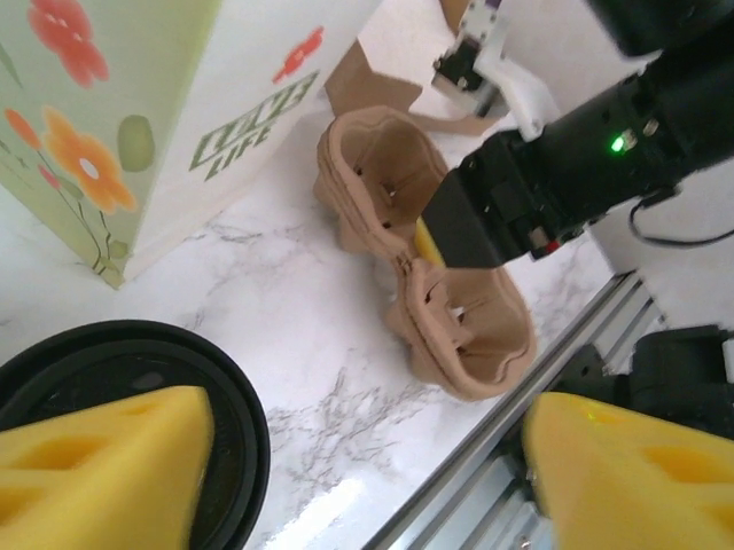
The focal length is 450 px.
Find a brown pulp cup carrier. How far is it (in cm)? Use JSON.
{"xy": [465, 323], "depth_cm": 35.6}
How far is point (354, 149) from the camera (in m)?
0.322
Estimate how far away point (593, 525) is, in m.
0.068
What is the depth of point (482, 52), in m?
0.234
